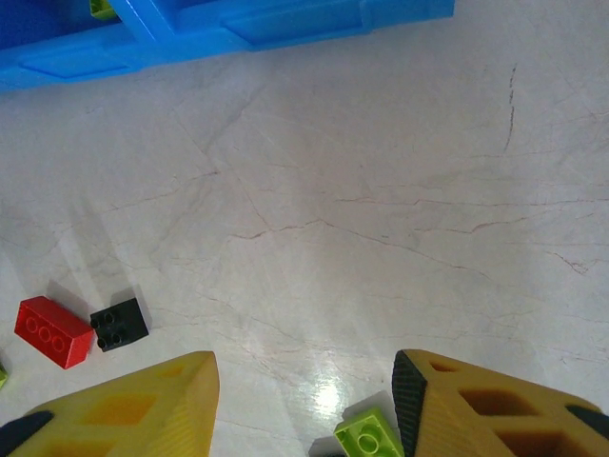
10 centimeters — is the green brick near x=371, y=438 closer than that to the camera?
No
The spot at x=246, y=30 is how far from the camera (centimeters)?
About 19.9 centimeters
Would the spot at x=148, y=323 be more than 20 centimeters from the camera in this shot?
Yes
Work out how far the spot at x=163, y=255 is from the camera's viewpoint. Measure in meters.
About 0.286 meters
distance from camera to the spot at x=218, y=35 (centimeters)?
About 19.9 centimeters
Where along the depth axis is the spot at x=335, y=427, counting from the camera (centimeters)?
About 25.1 centimeters
